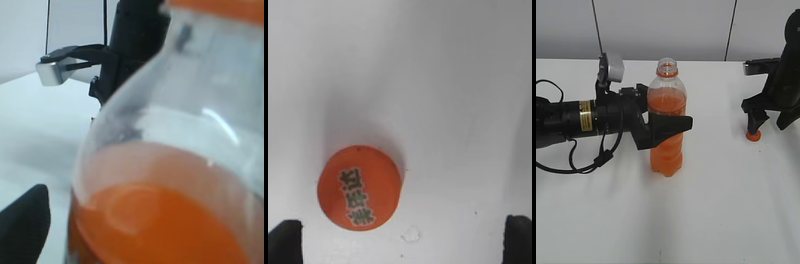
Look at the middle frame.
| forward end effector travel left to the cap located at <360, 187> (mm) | 14 |
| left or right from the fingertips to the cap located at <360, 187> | left |
